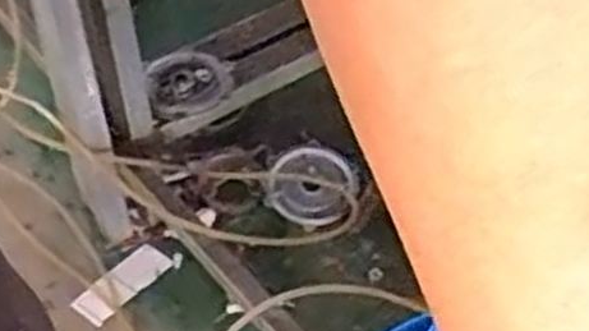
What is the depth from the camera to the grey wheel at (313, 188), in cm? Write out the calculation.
Edge pixels: (265, 187), (361, 187)
True span parallel to the image plane ≈ 15.0 cm
Span in pixels = 361 − 265 = 96 px
Focal length ≈ 980 px
Distance from the camera = focal length × true span / span in pixels = 980 × 15.0 / 96 = 153.1 cm
